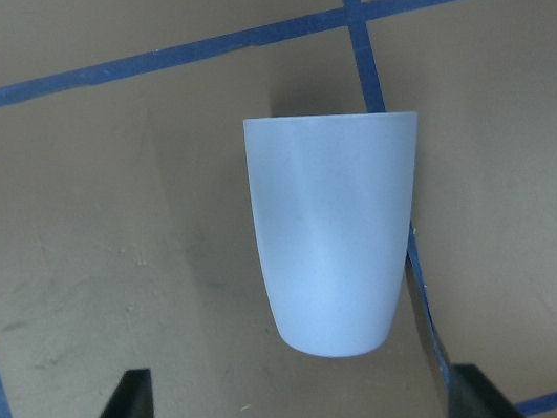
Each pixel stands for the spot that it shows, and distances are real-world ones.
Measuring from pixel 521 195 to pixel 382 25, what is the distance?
12.2 cm

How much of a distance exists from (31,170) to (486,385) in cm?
23.1

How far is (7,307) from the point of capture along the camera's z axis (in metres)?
0.256

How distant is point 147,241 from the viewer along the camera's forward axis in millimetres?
260

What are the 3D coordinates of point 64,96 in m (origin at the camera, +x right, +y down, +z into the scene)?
(-0.113, -0.059, 0.252)

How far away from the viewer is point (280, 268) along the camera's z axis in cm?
21.6

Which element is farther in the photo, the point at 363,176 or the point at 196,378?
the point at 196,378

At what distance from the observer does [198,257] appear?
0.263m

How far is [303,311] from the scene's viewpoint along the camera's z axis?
8.40 inches

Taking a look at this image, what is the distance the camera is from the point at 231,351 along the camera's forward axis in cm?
26.8

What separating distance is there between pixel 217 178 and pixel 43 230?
97 millimetres

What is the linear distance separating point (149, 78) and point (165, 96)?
12 millimetres

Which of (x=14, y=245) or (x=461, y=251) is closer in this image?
(x=14, y=245)

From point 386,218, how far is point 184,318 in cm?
12.5

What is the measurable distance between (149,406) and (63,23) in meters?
0.203

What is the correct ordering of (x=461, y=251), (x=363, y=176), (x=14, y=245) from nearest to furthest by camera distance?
(x=363, y=176)
(x=14, y=245)
(x=461, y=251)

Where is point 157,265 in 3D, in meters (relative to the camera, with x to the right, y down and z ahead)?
(-0.065, 0.030, 0.261)

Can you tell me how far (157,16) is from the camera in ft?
0.832

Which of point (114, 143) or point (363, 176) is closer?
point (363, 176)

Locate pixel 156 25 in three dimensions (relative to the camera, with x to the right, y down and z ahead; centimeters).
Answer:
(-6.4, -9.7, 25.4)

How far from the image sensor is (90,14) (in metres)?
0.251

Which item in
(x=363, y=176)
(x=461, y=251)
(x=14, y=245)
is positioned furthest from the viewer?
(x=461, y=251)

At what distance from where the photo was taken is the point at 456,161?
0.272 m
